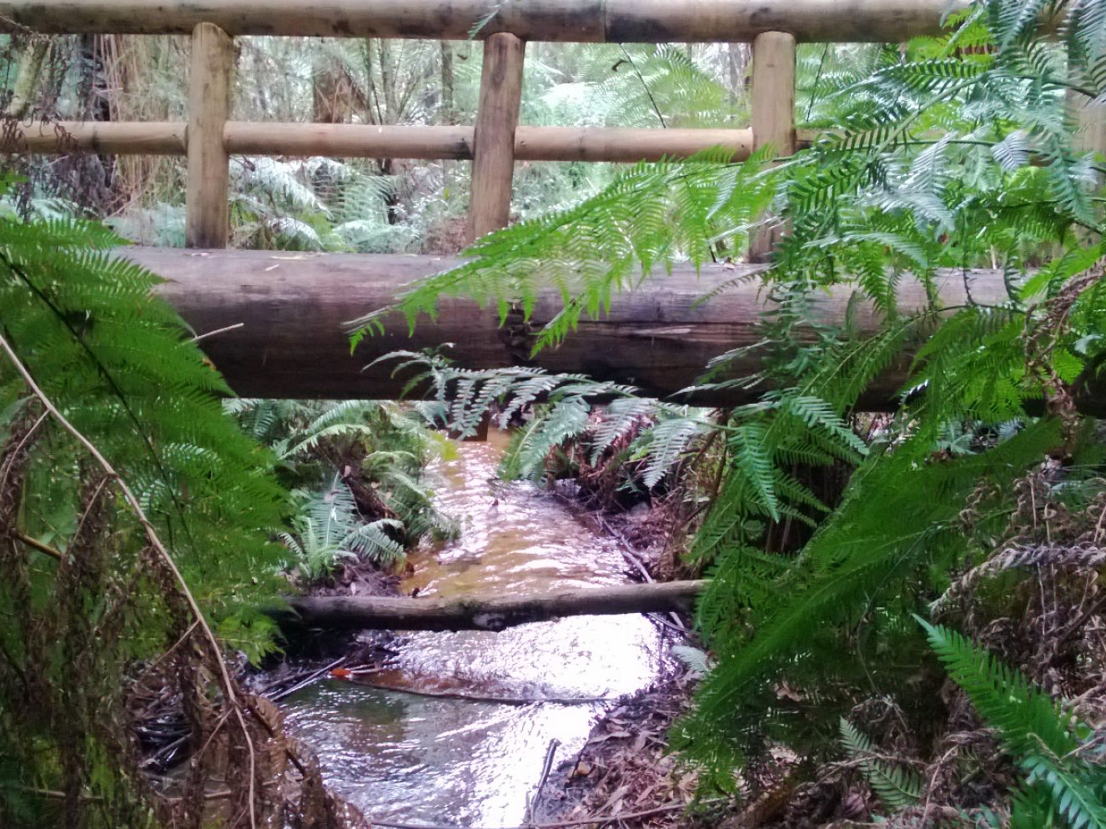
Q1. If you measured straight from the horizontal log rail near column 447, row 13 to the vertical log post near column 771, row 113 with a ruler, what would you get, in cm? No need to be exact.
A1. 134 cm

Q2. From where this photo was taken, how far away is the point at column 383, row 6, in cm? No need to be exact.
A2. 481 cm

Q3. what's the gap in depth from the point at column 76, row 265 to the vertical log post near column 771, row 113
Measure in cm. No need to be exact.
A3. 222 cm

